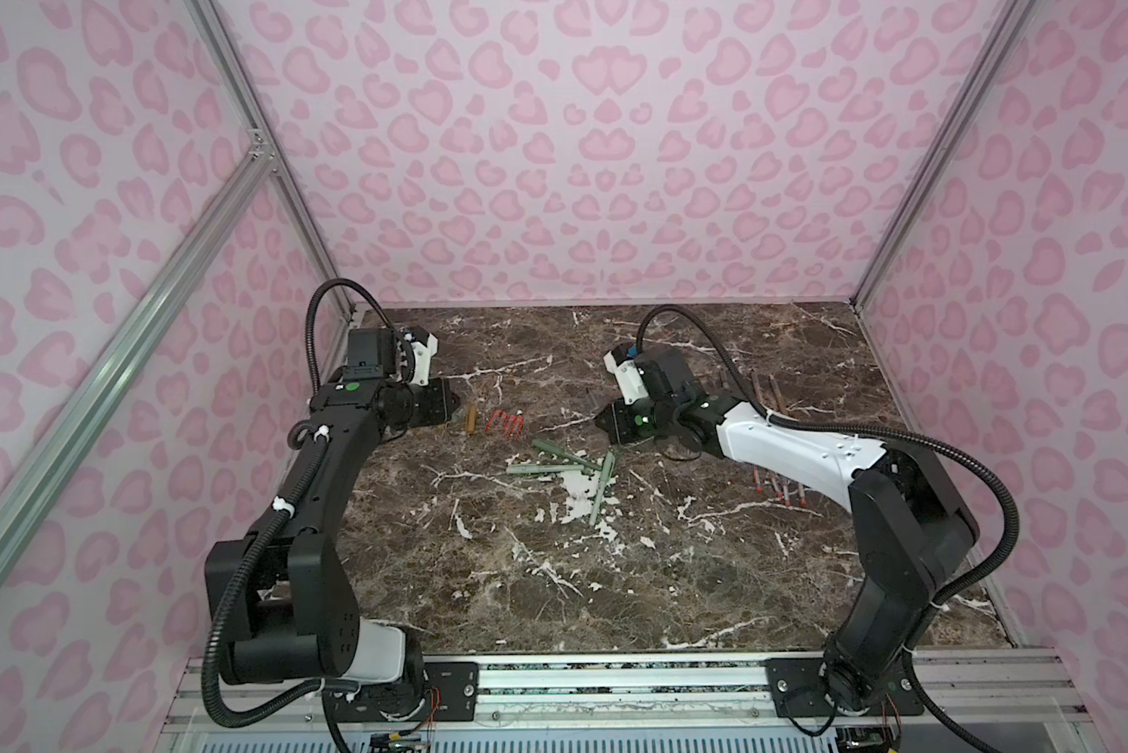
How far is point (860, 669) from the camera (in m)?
0.63
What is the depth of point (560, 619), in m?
0.81
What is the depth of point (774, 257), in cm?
117.8
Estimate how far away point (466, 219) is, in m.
1.10
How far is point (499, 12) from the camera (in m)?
0.83
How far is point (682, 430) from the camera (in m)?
0.67
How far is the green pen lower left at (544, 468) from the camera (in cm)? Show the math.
Endpoints: (506, 468), (583, 468)
True size ≈ 13.7 cm
Apparent size = 583 − 506 = 77 px
Focal length ≈ 540 px
Distance from the camera = focal length × true size ÷ apparent size = 540 × 13.7 ÷ 77 = 96.1 cm
